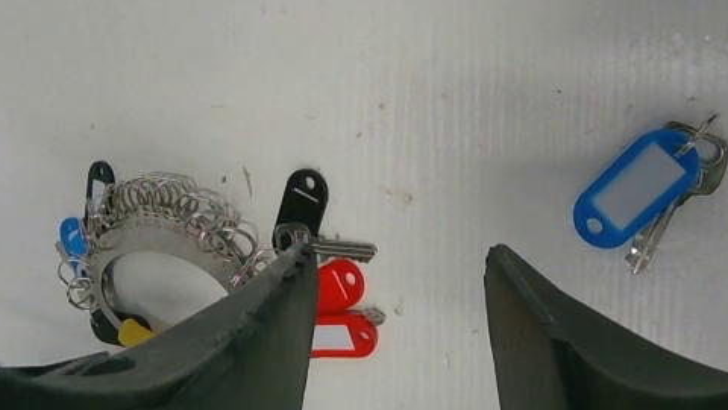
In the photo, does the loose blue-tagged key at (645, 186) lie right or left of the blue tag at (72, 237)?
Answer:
right
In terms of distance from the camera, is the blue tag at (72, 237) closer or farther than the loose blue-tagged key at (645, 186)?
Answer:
farther
